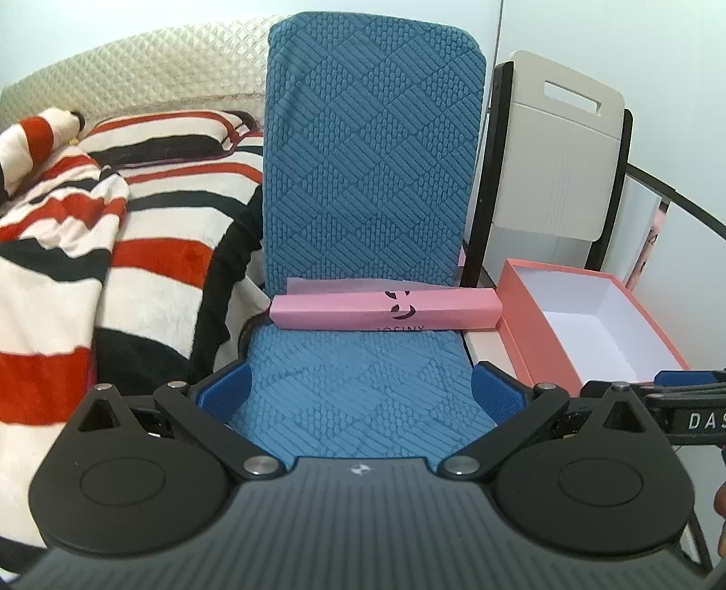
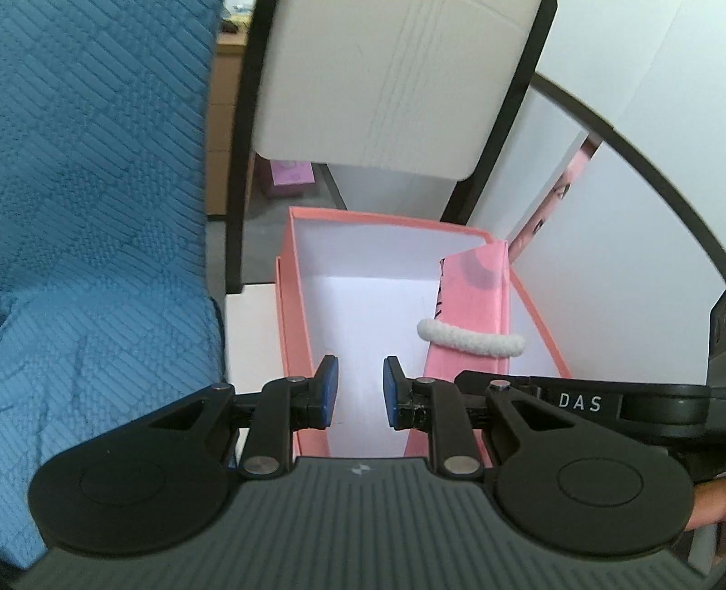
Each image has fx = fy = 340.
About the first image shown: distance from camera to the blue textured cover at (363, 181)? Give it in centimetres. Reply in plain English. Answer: From where the picture was taken, the blue textured cover at (363, 181) is about 56.3 centimetres away.
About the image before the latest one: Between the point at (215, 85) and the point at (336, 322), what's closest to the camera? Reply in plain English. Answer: In the depth comparison of the point at (215, 85) and the point at (336, 322), the closer one is the point at (336, 322).
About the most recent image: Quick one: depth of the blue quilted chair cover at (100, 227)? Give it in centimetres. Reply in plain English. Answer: Seen from the camera, the blue quilted chair cover at (100, 227) lies at a depth of 30.7 centimetres.
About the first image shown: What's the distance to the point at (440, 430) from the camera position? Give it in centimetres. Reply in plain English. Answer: The estimated depth of the point at (440, 430) from the camera is 45.1 centimetres.
